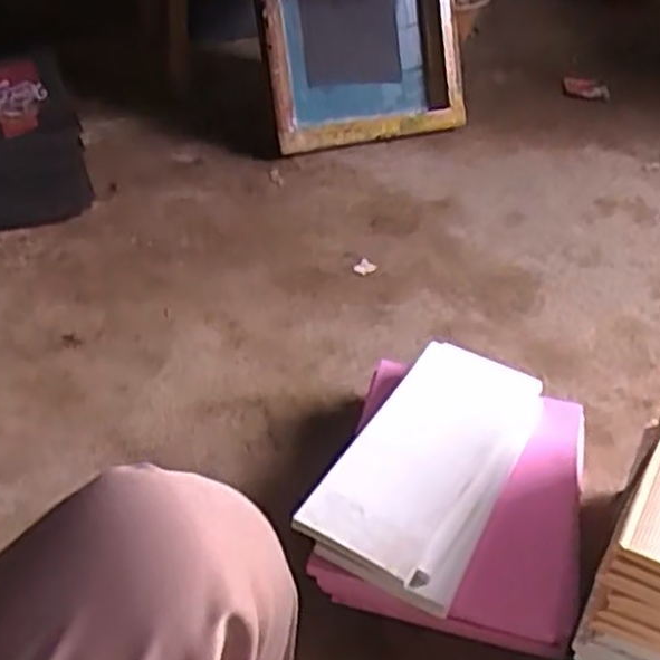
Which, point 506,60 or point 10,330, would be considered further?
point 506,60

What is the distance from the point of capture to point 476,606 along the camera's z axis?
2.375 ft

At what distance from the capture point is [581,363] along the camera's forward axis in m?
1.09

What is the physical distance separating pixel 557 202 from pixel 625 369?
1.334ft

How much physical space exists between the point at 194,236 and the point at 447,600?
69.0cm

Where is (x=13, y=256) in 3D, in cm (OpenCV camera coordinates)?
(-43.2, -10.1, 114.5)

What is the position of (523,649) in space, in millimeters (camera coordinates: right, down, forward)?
(168, 277, 732)

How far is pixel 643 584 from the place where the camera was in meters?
0.59

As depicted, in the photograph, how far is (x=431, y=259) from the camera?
1.23m

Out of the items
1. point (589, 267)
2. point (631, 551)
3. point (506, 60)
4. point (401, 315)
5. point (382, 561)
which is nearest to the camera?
point (631, 551)

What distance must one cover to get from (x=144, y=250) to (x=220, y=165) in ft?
0.95

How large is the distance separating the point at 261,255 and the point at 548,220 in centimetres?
48.0

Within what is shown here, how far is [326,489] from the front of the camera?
2.459 ft

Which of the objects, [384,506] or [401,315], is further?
[401,315]

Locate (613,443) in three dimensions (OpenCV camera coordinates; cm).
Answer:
(32.8, 13.2, 97.3)

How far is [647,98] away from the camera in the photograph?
172.9cm

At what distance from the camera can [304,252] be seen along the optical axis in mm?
1194

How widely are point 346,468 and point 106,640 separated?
464 millimetres

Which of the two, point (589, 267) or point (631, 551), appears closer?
point (631, 551)

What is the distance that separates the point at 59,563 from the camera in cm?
33.9

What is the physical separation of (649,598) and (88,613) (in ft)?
1.40

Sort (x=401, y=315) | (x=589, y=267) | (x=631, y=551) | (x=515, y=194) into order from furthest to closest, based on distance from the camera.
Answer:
(x=515, y=194) > (x=589, y=267) > (x=401, y=315) > (x=631, y=551)

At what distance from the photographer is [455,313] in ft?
3.75
